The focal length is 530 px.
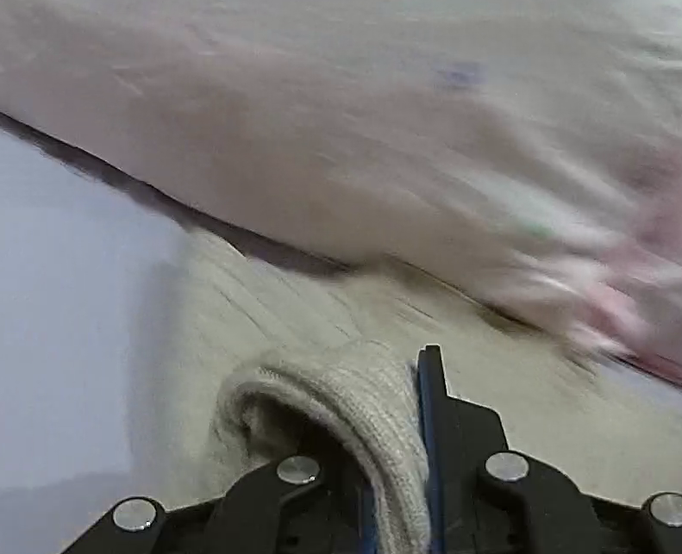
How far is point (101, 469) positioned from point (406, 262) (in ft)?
0.67

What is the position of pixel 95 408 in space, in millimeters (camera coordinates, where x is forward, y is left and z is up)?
(171, 87, -47)

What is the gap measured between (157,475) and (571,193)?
10.61 inches

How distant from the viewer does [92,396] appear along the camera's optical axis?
173 millimetres

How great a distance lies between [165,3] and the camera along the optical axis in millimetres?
193

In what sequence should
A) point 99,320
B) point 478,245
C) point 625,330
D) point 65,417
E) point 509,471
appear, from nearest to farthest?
1. point 509,471
2. point 65,417
3. point 99,320
4. point 478,245
5. point 625,330

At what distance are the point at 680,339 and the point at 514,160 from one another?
29.4 cm

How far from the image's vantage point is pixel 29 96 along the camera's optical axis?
0.22m

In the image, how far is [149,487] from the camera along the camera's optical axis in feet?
0.54

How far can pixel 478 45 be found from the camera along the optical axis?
0.23 m

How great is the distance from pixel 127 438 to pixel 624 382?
0.37 m

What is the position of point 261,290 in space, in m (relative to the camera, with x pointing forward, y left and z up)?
(0.242, 0.036, -0.006)

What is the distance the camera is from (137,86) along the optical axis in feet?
0.71

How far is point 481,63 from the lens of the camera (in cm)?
23.3

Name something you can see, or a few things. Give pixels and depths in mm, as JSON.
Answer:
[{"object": "large pink-white printed pillow", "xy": [336, 15], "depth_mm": 207}, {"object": "cream knitted garment", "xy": [265, 307], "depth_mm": 237}]

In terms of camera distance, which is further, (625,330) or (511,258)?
(625,330)

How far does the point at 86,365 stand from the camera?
0.18 metres

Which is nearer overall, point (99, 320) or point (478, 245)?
point (99, 320)
